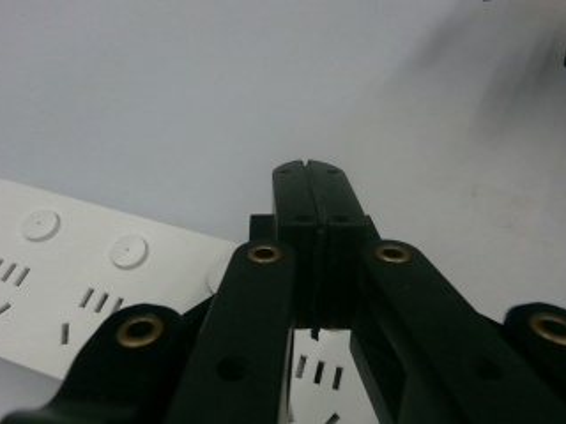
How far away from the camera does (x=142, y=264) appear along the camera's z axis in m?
0.156

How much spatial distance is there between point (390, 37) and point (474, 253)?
179mm

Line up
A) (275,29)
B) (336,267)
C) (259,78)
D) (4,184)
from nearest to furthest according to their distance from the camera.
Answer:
(336,267) → (4,184) → (259,78) → (275,29)

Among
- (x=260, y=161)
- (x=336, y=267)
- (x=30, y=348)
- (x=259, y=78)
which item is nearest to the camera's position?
(x=336, y=267)

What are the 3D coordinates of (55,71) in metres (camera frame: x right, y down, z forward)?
(-0.160, -0.099, 0.267)

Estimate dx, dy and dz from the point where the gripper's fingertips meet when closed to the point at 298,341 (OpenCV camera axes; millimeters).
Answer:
(2, 52, 32)

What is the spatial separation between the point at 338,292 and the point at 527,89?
24.7 cm

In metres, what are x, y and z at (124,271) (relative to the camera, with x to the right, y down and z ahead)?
(-0.064, 0.024, 0.154)

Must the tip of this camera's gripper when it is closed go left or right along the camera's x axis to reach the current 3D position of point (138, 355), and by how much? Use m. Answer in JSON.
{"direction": "left", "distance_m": 0.024}

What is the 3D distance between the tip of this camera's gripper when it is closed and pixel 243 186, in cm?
10.8

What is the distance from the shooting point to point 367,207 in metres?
0.205

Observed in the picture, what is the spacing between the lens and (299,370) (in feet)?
0.439

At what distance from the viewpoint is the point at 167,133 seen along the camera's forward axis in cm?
23.4

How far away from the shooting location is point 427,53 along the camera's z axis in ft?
0.903

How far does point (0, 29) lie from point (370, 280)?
36.2 cm

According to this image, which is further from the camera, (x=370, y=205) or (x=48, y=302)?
(x=370, y=205)

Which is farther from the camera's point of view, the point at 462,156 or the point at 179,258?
the point at 462,156

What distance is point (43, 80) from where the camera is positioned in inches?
10.31

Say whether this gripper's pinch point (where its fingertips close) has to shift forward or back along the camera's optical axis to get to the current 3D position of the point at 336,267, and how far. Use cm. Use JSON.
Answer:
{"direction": "back", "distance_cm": 2.5}

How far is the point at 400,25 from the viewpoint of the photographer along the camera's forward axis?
294mm

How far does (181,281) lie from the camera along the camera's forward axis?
15.2 centimetres

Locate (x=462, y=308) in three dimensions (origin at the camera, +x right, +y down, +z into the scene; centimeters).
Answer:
(2.9, 1.5, 6.2)

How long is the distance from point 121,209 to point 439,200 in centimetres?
17.1

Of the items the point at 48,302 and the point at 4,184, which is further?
the point at 4,184

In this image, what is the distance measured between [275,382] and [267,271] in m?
0.024

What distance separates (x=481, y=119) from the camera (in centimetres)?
24.0
